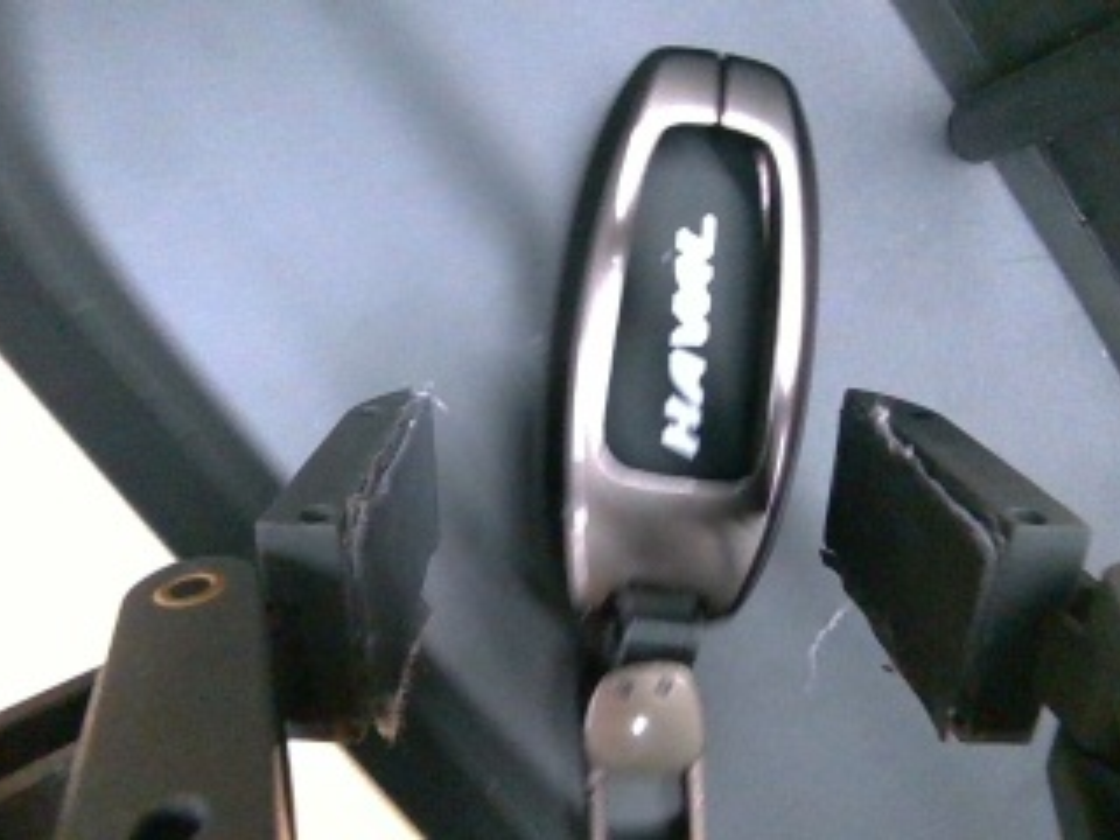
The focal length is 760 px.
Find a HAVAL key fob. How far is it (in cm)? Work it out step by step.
Location: (694, 253)
Opposite edges: (679, 590), (704, 55)
Size in the image = √((704 − 679)² + (590 − 55)²) = 536 px
Physical size ≈ 8.8 cm
Distance = focal length × physical size ÷ size in the image = 760 × 8.8 ÷ 536 = 12.5 cm
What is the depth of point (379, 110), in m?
0.132
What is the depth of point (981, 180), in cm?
14.9
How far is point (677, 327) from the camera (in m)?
0.125
